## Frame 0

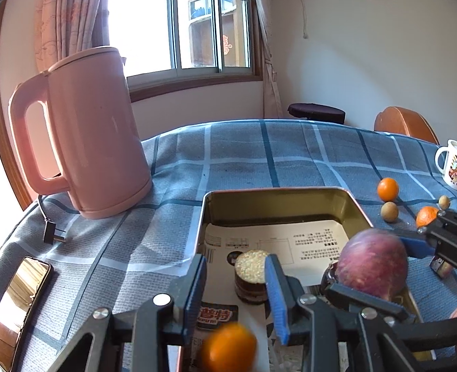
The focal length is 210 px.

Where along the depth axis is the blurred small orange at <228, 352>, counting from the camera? 8.2 cm
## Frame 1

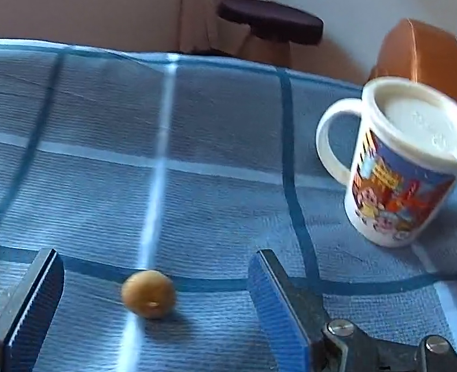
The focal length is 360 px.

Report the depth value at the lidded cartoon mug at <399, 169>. 20.5 cm
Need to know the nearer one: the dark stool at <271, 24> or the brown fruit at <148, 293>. the brown fruit
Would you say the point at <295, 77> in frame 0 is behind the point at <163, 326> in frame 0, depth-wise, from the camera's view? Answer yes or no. yes
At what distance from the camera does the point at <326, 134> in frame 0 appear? 36.2 cm
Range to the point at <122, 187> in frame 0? 26.0 cm
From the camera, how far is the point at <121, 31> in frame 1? 172.6 cm
